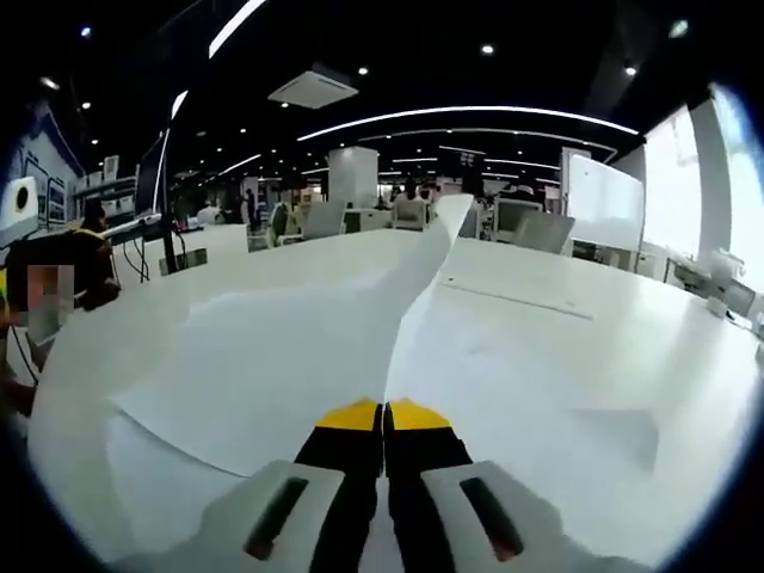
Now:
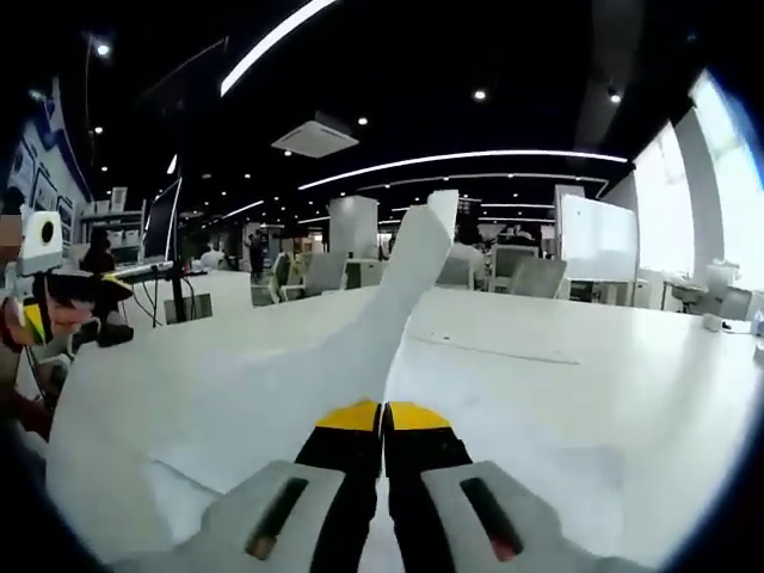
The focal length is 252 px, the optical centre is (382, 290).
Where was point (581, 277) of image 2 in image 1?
[585, 239]
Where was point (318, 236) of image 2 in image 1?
[317, 188]
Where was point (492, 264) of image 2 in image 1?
[494, 218]
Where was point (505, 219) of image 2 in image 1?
[509, 176]
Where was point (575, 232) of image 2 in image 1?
[582, 193]
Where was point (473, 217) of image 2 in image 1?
[476, 171]
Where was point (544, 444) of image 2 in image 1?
[566, 404]
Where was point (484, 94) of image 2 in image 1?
[491, 49]
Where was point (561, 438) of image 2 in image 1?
[583, 398]
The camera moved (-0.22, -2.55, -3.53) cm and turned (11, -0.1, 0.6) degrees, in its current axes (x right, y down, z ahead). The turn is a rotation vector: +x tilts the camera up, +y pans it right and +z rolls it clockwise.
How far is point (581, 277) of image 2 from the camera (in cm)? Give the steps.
Match in image 1: (585, 239)
Lens distortion: too large to triangulate
Estimated depth ≈ 138.6 cm
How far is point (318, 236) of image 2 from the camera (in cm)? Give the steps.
Match in image 1: (317, 188)
Lens distortion: too large to triangulate
Estimated depth ≈ 521.3 cm
